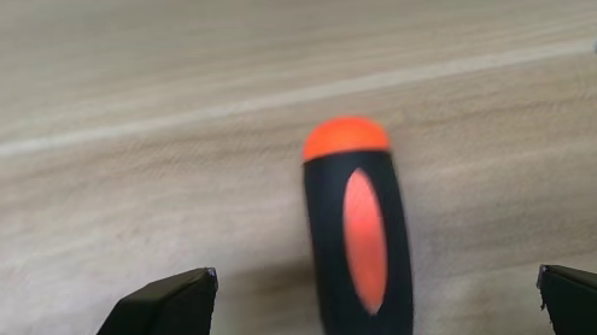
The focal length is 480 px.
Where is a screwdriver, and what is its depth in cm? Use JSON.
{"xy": [361, 254], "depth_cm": 11.7}
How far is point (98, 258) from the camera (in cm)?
13.8
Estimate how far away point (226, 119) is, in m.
0.144
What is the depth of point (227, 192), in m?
0.141
